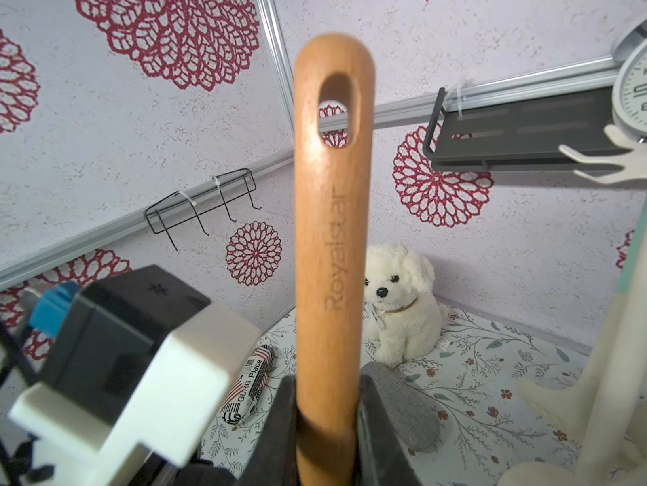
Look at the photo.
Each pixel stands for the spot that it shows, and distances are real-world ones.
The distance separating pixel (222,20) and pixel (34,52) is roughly 34.2 centimetres.
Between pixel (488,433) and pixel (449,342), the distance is 16.9 centimetres.
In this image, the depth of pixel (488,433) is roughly 40.8 centimetres.
